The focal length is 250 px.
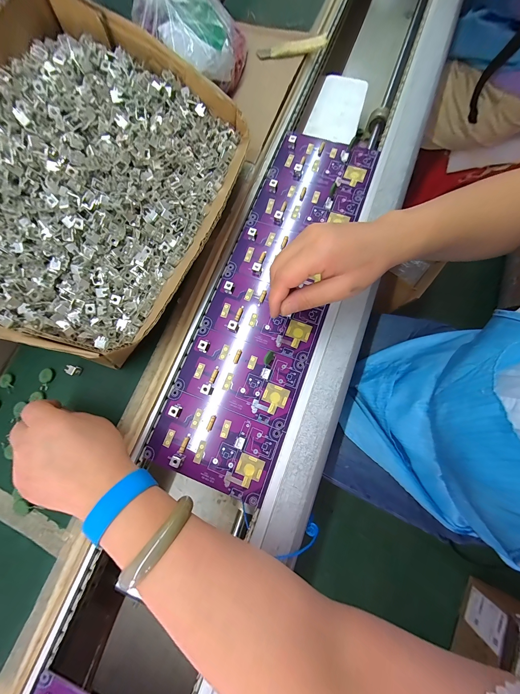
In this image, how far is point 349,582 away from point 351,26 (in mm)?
1856

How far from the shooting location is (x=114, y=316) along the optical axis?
28.9 cm

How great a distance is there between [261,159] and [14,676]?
64.3 cm

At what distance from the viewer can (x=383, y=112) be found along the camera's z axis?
46.5 centimetres

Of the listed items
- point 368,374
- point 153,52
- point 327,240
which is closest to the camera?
point 327,240

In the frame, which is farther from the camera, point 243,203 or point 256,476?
point 243,203

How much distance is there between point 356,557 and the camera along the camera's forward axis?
43.25 inches

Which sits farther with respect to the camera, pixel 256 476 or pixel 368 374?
pixel 368 374

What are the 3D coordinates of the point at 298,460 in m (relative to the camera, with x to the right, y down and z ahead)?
(0.040, 0.121, 0.268)

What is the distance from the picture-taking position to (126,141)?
0.289 meters

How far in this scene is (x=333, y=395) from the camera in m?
0.282

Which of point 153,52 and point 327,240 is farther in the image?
point 153,52

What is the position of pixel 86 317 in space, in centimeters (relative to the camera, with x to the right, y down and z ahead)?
(-19.5, -3.3, 28.3)

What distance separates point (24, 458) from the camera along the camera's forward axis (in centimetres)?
20.2

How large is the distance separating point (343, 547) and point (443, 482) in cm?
107.6

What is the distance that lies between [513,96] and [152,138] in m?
0.811

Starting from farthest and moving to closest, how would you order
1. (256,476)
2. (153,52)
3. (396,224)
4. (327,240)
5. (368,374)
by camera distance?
(368,374), (153,52), (256,476), (396,224), (327,240)

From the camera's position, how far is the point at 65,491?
0.661 ft

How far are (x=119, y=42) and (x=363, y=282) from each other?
0.417 meters

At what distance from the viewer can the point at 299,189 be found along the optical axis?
1.199 feet

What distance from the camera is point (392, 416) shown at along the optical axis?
382 millimetres

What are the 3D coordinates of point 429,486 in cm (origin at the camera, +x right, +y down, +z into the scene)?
(24.3, 19.9, 36.1)

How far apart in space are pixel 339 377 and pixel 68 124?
0.402 meters
